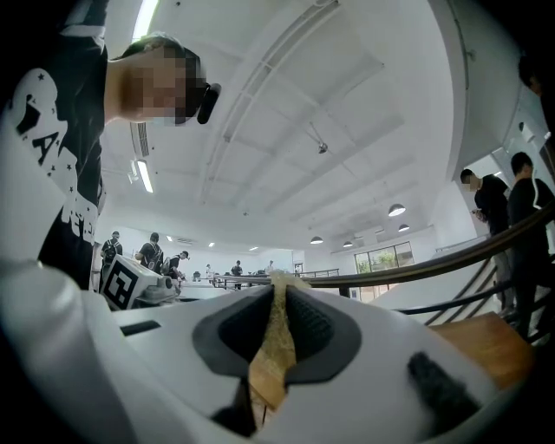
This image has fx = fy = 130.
Checking the spot at pixel (173, 186) against the spot at pixel (366, 248), the farther from the camera turns out to be the spot at pixel (366, 248).
Checking the spot at pixel (195, 201) against the spot at pixel (190, 145), the farther from the camera turns out to be the spot at pixel (195, 201).
Checking the spot at pixel (183, 152) against the spot at pixel (295, 178), the farther from the camera turns out to be the spot at pixel (295, 178).
In this image, the depth of the spot at pixel (205, 258) is roughly 4.07 m.
Going straight from the spot at pixel (295, 178) to the spot at pixel (173, 186) covers 3.68 m.
